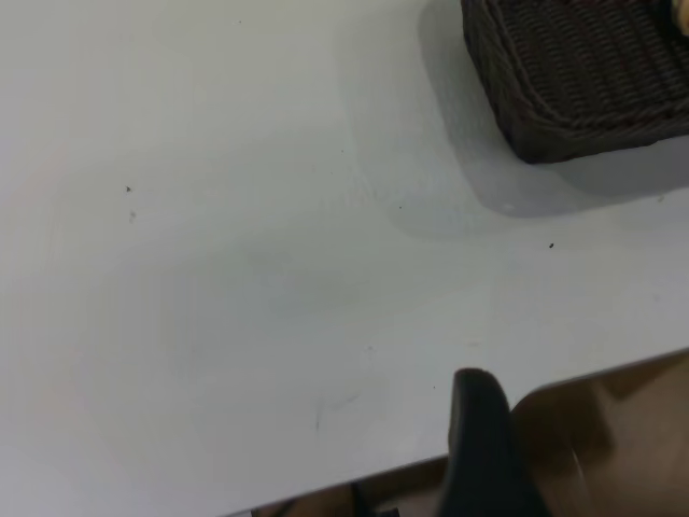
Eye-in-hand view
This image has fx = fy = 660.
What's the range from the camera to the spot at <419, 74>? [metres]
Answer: 0.502 metres
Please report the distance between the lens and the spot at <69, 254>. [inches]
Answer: 17.6 inches
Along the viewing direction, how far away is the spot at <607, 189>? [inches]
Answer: 18.4 inches
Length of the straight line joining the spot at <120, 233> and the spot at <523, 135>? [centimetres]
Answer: 27.6 centimetres
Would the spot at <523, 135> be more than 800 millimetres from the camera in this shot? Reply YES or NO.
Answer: NO
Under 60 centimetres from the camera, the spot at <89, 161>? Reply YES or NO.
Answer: YES
